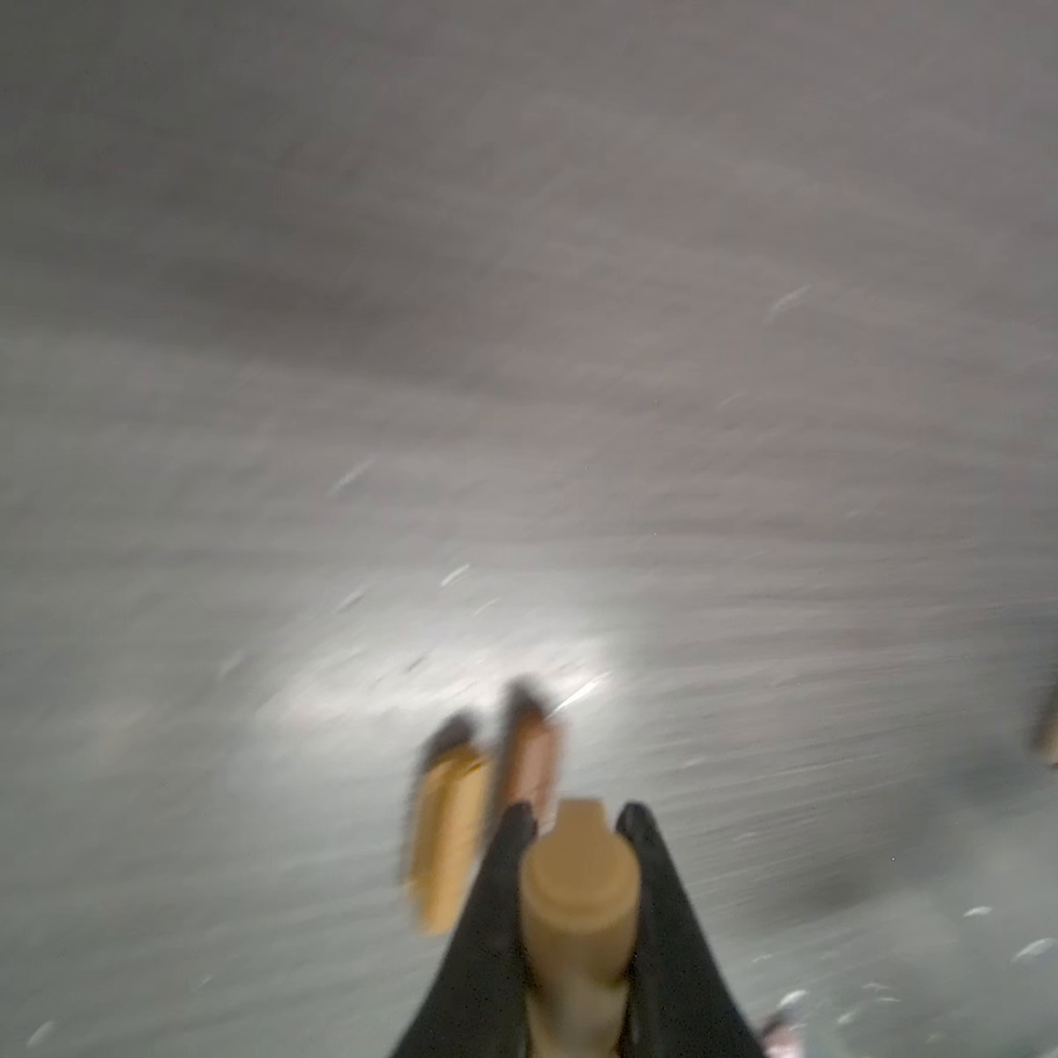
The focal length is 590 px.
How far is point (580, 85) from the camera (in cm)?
12.6
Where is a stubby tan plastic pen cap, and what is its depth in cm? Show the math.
Pixel: (577, 865)
Opposite edges: (522, 928), (636, 928)
Apparent size = 636 − 522 = 114 px
Actual size ≈ 1.1 cm
Depth = focal length × actual size / apparent size = 590 × 1.1 / 114 = 5.7 cm
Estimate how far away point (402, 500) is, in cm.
14.1
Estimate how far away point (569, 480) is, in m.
0.16
